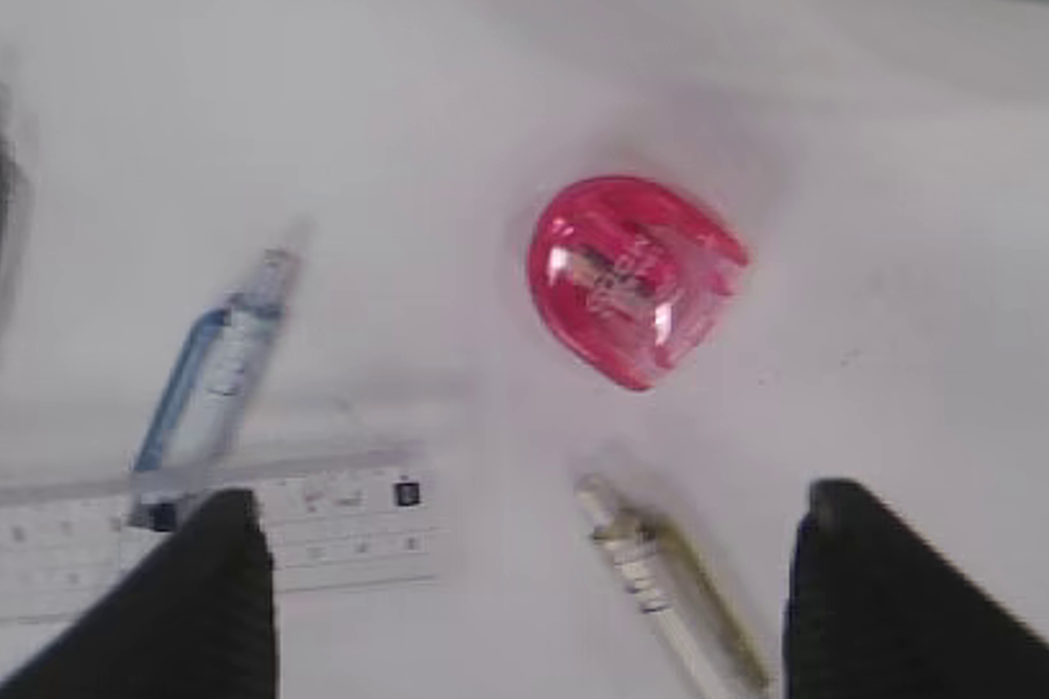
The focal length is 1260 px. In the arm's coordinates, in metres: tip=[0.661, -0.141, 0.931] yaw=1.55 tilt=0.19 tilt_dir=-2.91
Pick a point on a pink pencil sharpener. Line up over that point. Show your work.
Pink pencil sharpener: pixel (631, 268)
Going straight down, the gripper lands at: (543, 234)
Offset right in the image ~ 0.017 m
Offset up in the image ~ -0.006 m
Image right, in the arm's axes = (cos(yaw), sin(yaw)) = (cos(1.55), sin(1.55)) = (0.021, 1.000)
Image up, in the arm's axes = (-sin(yaw), cos(yaw)) = (-1.000, 0.021)
Move = offset right * image right + offset up * image up = 0.017 * (0.021, 1.000) + (-0.006) * (-1.000, 0.021) = (0.006, 0.017) m
New position = tip + move = (0.661, -0.141) + (0.006, 0.017) = (0.667, -0.124) m
Distance to move = sqrt(0.006**2 + 0.017**2) = 0.018 m
Lined up before moving (within 0.02 m)? 0.018 < 0.02, so yes
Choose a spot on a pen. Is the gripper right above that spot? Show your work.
Pen: pixel (644, 548)
Going straight down, the gripper lands at: (543, 234)
Offset right in the image ~ 0.020 m
Offset up in the image ~ -0.067 m
Image right, in the arm's axes = (cos(yaw), sin(yaw)) = (cos(1.55), sin(1.55)) = (0.021, 1.000)
Image up, in the arm's axes = (-sin(yaw), cos(yaw)) = (-1.000, 0.021)
Move = offset right * image right + offset up * image up = 0.020 * (0.021, 1.000) + (-0.067) * (-1.000, 0.021) = (0.067, 0.019) m
New position = tip + move = (0.661, -0.141) + (0.067, 0.019) = (0.728, -0.122) m
Distance to move = sqrt(0.067**2 + 0.019**2) = 0.070 m
Lined up (within 0.02 m)? 0.070 >= 0.02, so no
